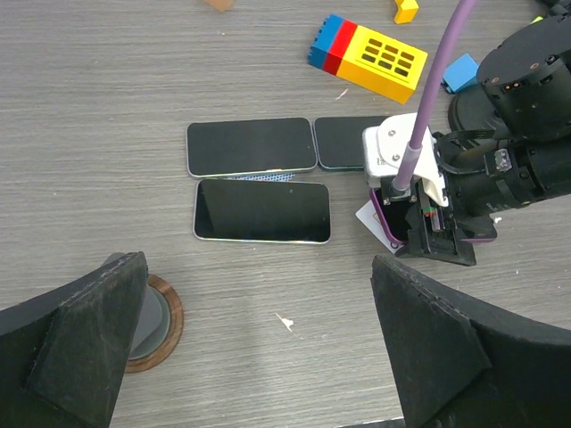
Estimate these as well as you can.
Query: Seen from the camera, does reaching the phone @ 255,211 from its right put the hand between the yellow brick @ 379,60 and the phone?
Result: yes
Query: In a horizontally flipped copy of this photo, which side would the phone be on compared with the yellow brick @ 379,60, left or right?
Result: right
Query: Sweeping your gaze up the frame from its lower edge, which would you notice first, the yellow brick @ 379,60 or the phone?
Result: the phone
